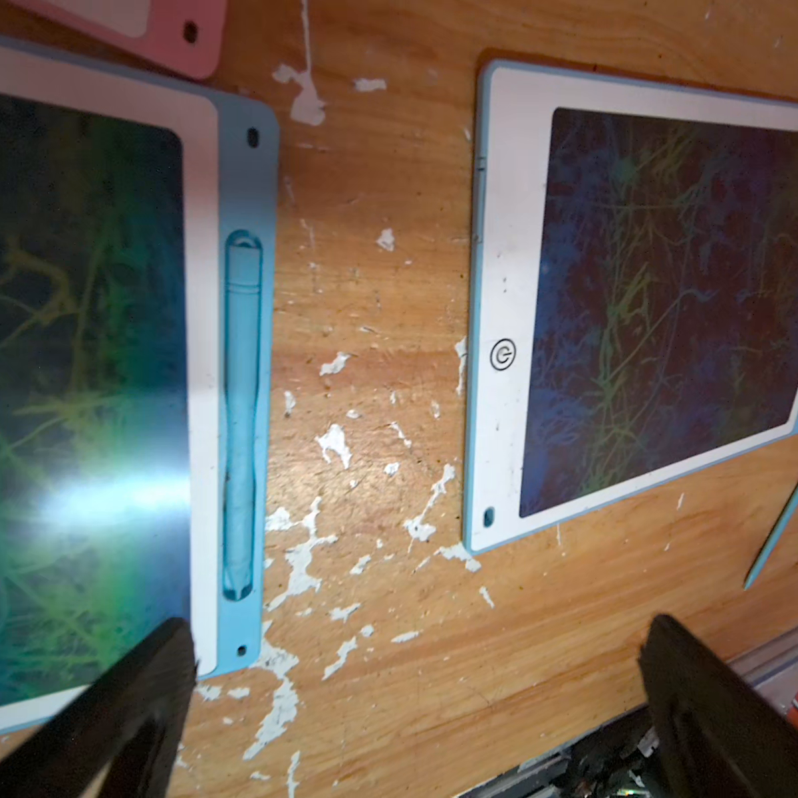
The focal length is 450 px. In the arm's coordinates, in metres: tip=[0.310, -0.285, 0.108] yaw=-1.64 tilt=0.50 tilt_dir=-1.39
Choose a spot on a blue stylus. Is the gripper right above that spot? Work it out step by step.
Blue stylus: pixel (243, 413)
Spot straight below the gripper: (306, 457)
Offset right in the picture ≈ -0.021 m
Offset up in the picture ≈ 0.023 m
Picture right, in the arm's axes = (cos(yaw), sin(yaw)) = (cos(-1.64), sin(-1.64)) = (-0.069, -0.998)
Picture up, in the arm's axes = (-sin(yaw), cos(yaw)) = (0.998, -0.069)
Move = offset right × picture right + offset up × picture up = -0.021 × (-0.069, -0.998) + 0.023 × (0.998, -0.069) = (0.024, 0.019) m
New position = tip + move = (0.310, -0.285) + (0.024, 0.019) = (0.334, -0.266) m
Distance to move = √(0.024² + 0.019²) = 0.031 m
Lined up (within 0.02 m)? 0.031 ≥ 0.02, so no
